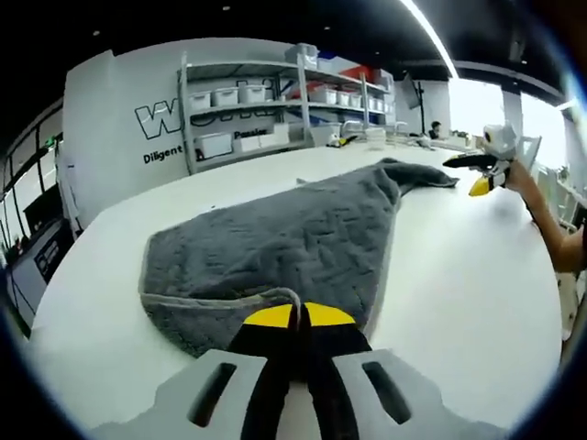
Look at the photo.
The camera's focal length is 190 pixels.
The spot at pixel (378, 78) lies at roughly 3.58 m from the camera.
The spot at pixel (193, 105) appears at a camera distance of 1.63 m.
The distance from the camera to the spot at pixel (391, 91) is 3.68 m.
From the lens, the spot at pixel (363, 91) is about 2.83 m away.
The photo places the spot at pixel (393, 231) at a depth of 0.23 m.
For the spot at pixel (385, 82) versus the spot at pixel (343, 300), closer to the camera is the spot at pixel (343, 300).
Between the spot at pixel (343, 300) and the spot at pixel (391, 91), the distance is 5.36 m.
